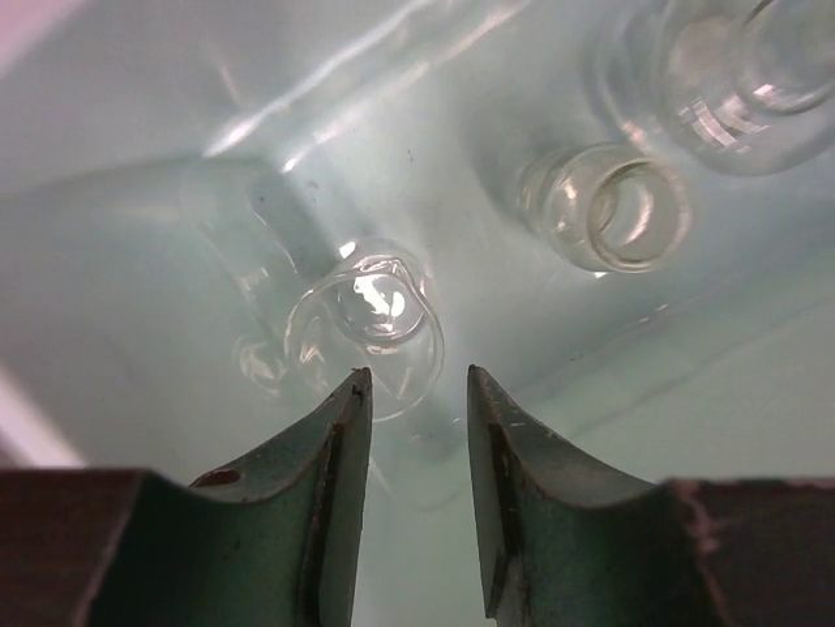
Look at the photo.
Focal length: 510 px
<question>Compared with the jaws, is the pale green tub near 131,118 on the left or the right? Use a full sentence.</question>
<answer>To grasp the pale green tub near 131,118, the jaws have to slide left.</answer>
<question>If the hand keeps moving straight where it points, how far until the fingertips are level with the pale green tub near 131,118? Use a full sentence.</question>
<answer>Along the tool axis, the pale green tub near 131,118 sits beyond the tool tip by 1.7 inches.</answer>
